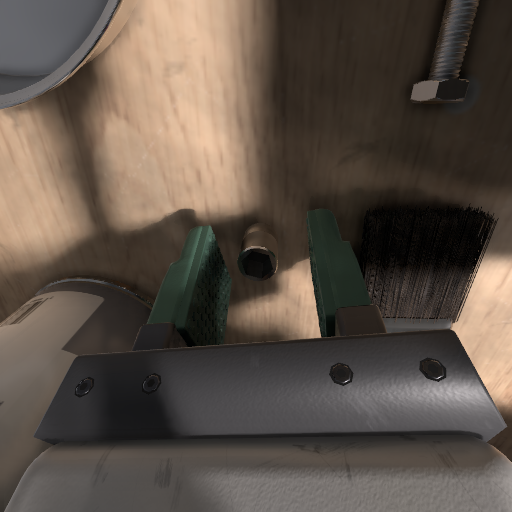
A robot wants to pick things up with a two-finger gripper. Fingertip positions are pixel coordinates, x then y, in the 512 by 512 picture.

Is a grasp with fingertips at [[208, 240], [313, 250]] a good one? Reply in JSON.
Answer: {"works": true}

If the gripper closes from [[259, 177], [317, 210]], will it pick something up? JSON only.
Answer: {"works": false, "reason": "misses"}

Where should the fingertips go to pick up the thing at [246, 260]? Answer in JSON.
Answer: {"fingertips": [[221, 237], [299, 248]]}

